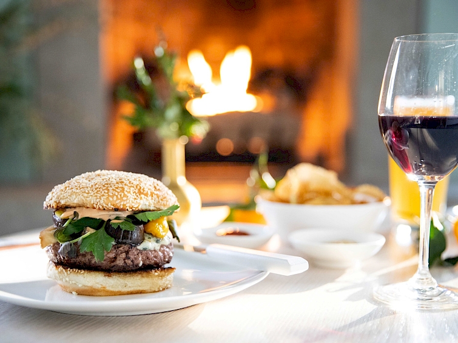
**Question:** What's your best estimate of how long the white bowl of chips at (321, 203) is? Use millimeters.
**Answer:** 157 millimeters.

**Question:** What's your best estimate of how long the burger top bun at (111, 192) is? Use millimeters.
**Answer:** 117 millimeters.

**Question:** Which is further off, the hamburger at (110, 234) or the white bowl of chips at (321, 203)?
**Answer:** The white bowl of chips.

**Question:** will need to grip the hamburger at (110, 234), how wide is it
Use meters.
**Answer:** 0.112 meters.

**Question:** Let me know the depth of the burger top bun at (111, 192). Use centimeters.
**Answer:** 76.5 centimeters.

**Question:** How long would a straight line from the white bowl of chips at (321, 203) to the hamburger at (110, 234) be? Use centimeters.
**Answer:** 32.0 centimeters.

